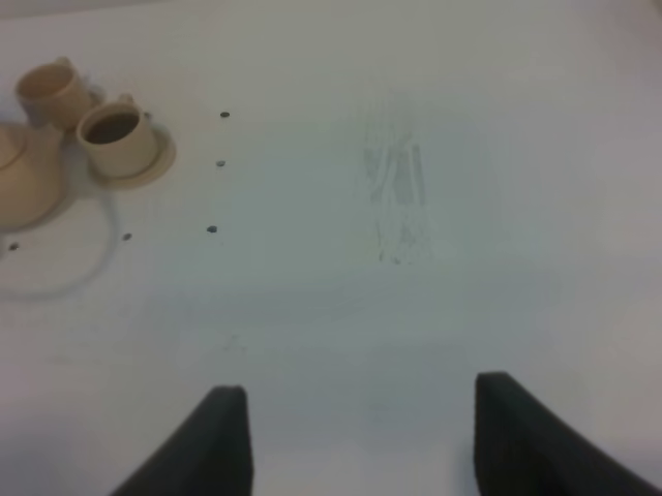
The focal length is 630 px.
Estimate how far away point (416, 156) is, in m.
0.52
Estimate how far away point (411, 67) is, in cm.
59.5
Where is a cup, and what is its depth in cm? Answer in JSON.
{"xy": [54, 95], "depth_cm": 54.7}
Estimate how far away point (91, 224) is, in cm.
50.9
